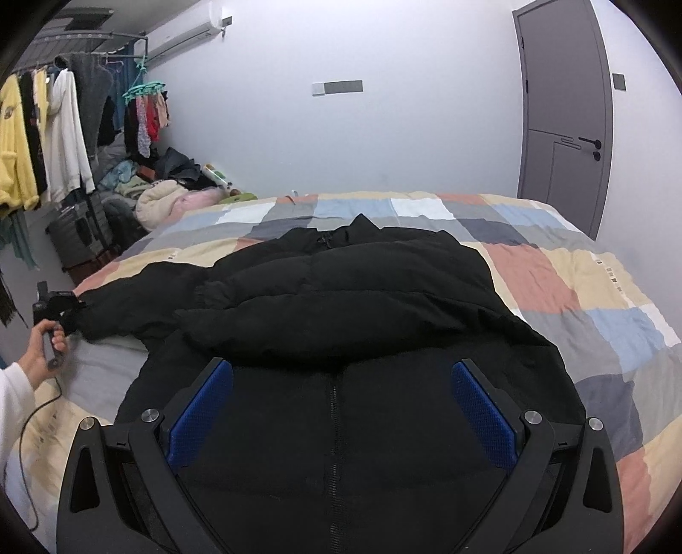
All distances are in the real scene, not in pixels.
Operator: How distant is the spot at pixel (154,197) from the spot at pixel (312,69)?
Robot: That's roughly 5 ft.
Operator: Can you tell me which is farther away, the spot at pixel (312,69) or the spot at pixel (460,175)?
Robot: The farther one is the spot at pixel (460,175).
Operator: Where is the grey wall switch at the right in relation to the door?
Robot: It is on the wall just to the right of the door.
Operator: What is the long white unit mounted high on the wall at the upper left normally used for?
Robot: It is used to cool or heat the air in the room.
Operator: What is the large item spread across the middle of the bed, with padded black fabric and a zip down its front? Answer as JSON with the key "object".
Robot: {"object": "jacket"}
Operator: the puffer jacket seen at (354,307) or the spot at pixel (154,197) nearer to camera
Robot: The puffer jacket seen at (354,307) is closest.
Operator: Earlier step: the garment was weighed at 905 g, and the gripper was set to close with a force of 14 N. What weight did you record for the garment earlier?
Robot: 905 g
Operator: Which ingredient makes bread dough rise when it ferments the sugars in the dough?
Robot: Yeast
